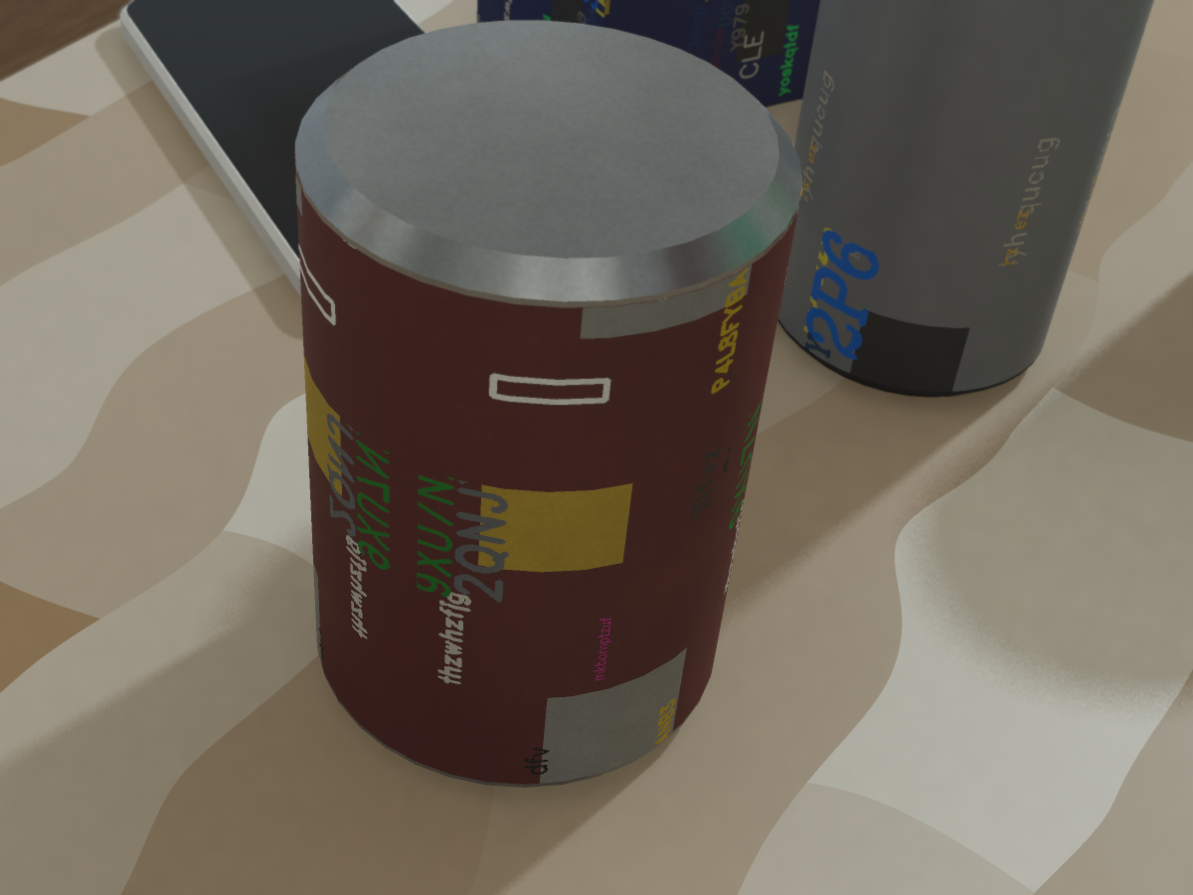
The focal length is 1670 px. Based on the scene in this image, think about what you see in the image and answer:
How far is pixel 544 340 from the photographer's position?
0.221 metres

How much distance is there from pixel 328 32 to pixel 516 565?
0.266 metres

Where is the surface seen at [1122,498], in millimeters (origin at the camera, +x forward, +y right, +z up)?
(359, 113, -11)

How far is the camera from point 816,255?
36.7cm

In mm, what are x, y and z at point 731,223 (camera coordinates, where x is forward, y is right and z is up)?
(227, 18, 30)

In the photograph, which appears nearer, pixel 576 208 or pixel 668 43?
pixel 576 208

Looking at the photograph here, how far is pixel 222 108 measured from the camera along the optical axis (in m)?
0.434

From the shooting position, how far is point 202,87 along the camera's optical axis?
441mm

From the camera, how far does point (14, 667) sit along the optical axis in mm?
300

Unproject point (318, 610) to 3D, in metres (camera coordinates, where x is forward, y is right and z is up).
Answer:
(0.291, -0.048, -0.028)

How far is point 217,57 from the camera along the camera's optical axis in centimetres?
45.4

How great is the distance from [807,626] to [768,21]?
199 millimetres

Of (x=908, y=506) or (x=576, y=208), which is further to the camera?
(x=908, y=506)

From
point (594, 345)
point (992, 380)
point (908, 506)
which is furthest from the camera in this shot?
point (992, 380)

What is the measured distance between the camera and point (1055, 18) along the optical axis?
31.4cm

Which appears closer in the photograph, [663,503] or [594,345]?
[594,345]

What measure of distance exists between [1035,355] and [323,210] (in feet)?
0.684

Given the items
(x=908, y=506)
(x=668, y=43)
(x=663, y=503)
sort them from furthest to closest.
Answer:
(x=668, y=43)
(x=908, y=506)
(x=663, y=503)

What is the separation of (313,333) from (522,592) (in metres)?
0.050

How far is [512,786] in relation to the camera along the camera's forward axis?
11.16 inches

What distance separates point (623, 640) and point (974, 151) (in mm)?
133

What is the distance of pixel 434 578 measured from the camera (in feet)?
0.834

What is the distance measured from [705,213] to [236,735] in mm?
130
